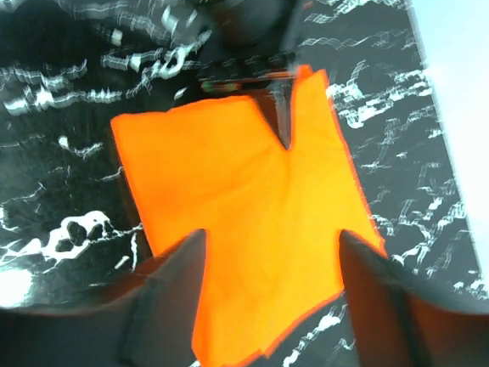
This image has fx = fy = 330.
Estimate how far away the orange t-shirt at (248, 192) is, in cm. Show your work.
Physical size ~ 20.1 cm
Edges: (216, 99), (295, 327)
Apparent size = sqrt((295 - 216)**2 + (327 - 99)**2) = 241 px
Distance from the camera = focal length * physical size / apparent size = 330 * 20.1 / 241 = 27.5 cm
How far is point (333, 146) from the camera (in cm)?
31.5
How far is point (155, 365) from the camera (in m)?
0.088
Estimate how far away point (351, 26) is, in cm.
41.6
